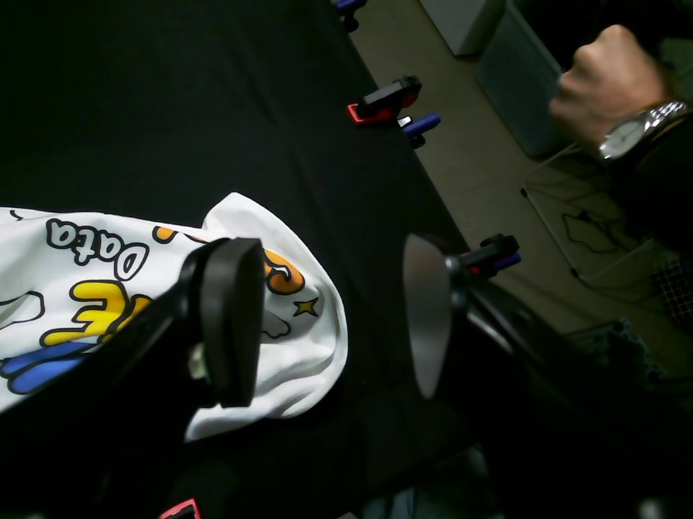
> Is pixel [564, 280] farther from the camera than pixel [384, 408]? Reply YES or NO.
YES
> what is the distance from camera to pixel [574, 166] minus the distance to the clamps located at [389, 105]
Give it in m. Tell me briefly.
Pixel [574, 166] is more remote from the camera than the clamps located at [389, 105] by 1.63 meters.
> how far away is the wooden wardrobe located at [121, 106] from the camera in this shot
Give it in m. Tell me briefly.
This photo doesn't show any wooden wardrobe.
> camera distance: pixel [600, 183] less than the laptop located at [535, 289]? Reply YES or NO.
I can't see the laptop here.
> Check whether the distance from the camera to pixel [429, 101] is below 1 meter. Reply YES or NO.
NO
